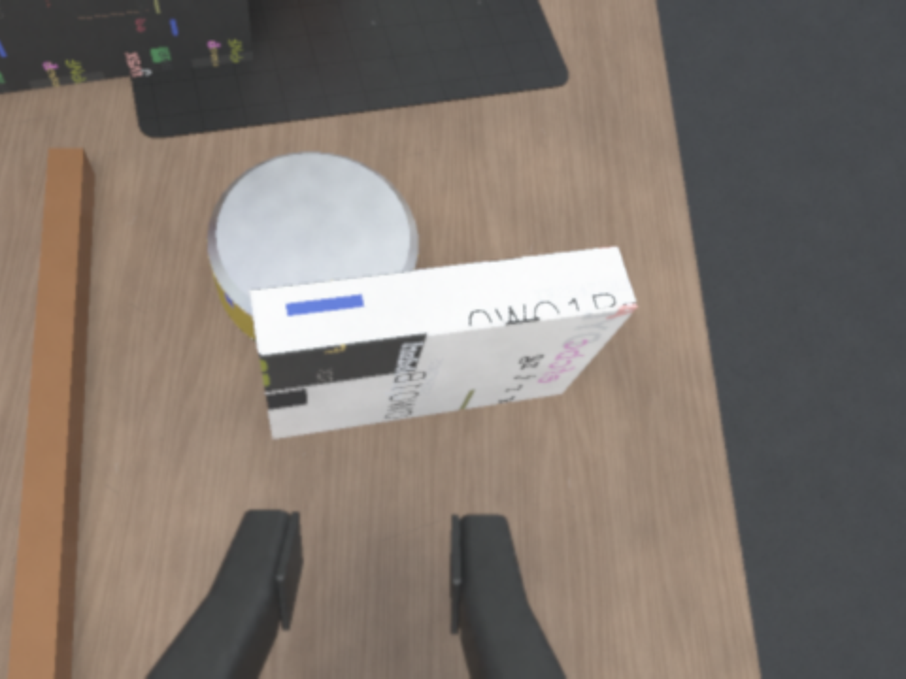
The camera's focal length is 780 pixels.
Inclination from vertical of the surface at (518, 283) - 90°
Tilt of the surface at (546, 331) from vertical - 0°
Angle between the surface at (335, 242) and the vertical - 90°
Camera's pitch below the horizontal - 65°
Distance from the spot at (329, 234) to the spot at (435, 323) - 9 cm
